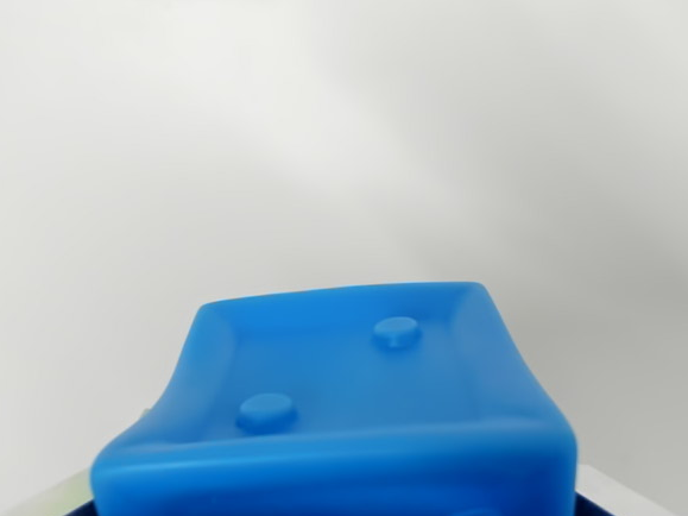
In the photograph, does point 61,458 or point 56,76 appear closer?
point 56,76

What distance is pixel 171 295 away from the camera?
0.881ft

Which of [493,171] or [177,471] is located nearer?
[177,471]

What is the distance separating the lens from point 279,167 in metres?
0.253

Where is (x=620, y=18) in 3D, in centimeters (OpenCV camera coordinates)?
(10.8, -9.3, 23.5)

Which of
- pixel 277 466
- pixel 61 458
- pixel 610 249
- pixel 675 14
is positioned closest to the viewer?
pixel 277 466

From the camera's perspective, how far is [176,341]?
274mm

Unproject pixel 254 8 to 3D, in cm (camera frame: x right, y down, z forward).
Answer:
(-3.4, -9.6, 23.6)

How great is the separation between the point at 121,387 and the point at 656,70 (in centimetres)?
26.7

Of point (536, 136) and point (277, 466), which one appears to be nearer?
point (277, 466)

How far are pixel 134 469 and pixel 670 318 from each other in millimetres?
259

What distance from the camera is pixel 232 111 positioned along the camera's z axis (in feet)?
0.810

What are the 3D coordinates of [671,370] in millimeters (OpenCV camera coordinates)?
(151, 52, 274)

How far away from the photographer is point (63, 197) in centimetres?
25.8

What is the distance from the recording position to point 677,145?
247 millimetres

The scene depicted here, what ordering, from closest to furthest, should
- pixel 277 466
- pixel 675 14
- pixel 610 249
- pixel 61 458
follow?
pixel 277 466, pixel 675 14, pixel 610 249, pixel 61 458

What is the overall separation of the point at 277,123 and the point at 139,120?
56 millimetres

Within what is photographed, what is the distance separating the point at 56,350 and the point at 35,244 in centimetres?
4.9

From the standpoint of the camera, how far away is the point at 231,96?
0.245 m

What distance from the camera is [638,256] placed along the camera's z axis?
26.0 centimetres

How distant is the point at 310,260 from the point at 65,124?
11.4cm

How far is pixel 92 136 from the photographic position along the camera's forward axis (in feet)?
0.822

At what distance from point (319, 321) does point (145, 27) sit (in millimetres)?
181
